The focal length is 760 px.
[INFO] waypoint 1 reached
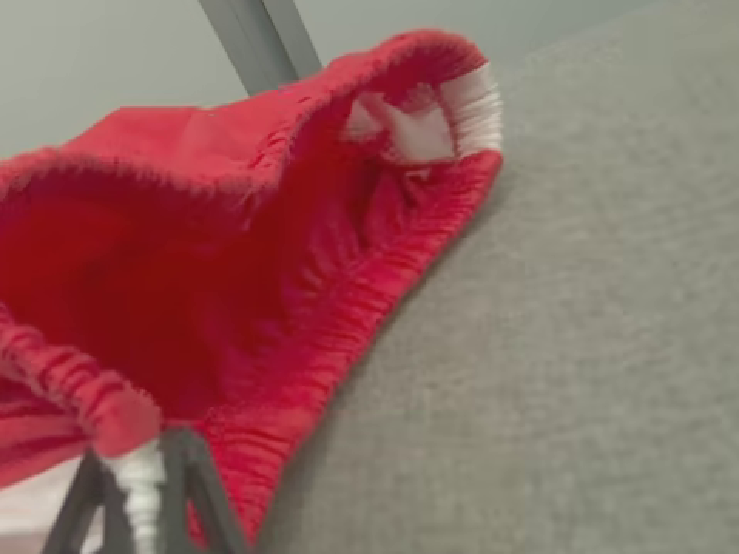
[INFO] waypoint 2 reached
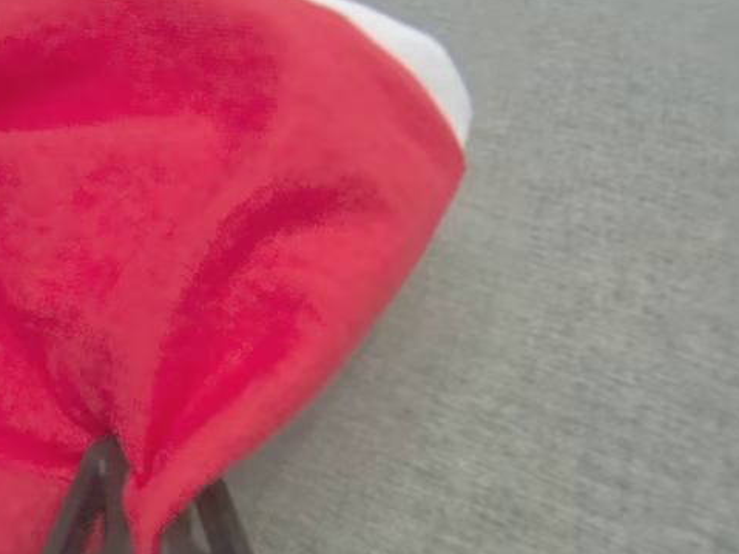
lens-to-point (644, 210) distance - 181 millimetres
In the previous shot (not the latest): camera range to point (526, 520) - 125 millimetres
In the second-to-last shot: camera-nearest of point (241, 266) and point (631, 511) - point (631, 511)
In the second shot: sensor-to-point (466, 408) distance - 136 millimetres
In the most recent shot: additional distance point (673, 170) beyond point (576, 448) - 58 millimetres
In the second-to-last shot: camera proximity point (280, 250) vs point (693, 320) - point (693, 320)
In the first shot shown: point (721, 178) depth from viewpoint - 179 millimetres
